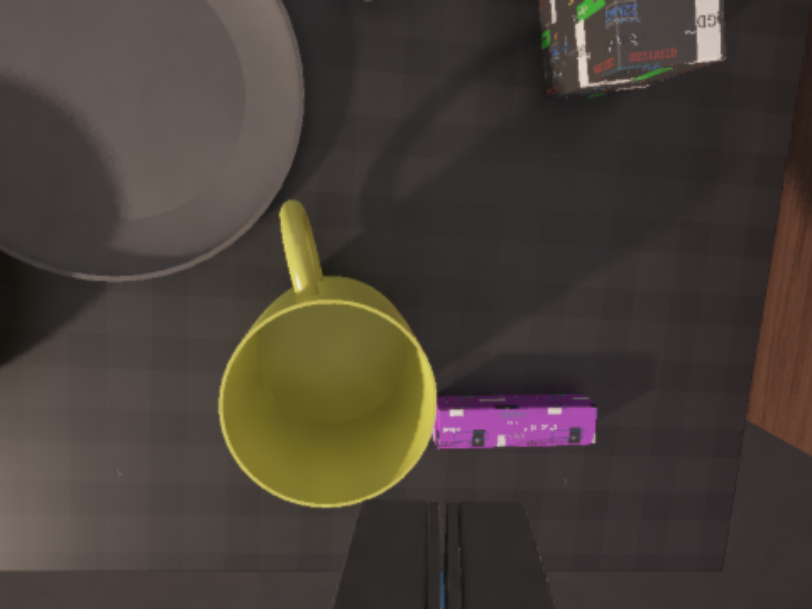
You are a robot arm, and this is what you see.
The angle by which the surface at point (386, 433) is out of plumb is 2 degrees.
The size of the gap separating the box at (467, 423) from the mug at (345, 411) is 2.0 cm.
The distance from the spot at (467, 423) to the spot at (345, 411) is 7.0 cm.
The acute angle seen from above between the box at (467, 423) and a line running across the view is 1 degree.
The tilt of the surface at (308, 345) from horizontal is 0 degrees.
